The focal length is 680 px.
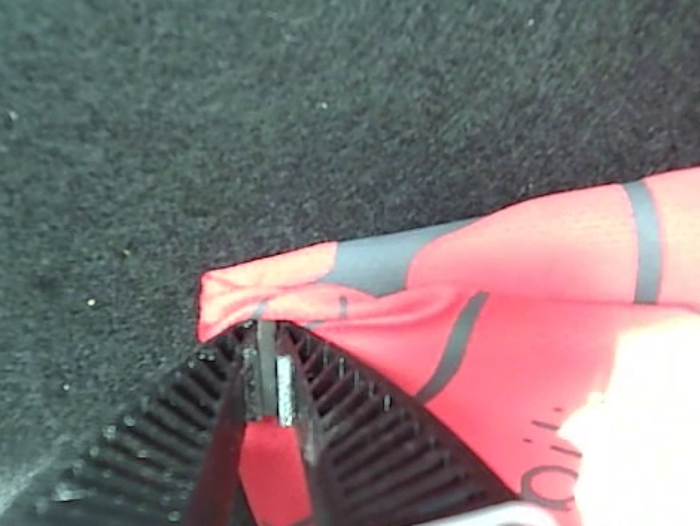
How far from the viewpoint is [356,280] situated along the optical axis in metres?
0.118

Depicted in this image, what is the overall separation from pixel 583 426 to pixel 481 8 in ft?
0.247

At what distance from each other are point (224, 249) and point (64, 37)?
0.136ft

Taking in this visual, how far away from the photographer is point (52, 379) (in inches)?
4.75

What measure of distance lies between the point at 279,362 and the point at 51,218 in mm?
45

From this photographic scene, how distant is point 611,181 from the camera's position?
0.126m

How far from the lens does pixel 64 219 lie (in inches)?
4.35

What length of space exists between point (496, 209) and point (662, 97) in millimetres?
35

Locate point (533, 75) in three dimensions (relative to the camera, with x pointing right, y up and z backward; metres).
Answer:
(0.032, 0.032, -0.116)

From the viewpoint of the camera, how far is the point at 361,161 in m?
0.116

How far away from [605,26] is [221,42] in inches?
2.55

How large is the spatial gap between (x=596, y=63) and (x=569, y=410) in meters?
0.061

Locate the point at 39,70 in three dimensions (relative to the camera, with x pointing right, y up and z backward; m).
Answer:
(-0.047, 0.029, -0.102)

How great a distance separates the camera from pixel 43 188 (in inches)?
4.27

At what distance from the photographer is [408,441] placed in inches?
3.65

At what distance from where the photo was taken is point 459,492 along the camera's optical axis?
0.085m

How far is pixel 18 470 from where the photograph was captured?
126 mm

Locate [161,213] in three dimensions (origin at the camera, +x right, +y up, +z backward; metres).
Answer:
(-0.032, 0.008, -0.113)
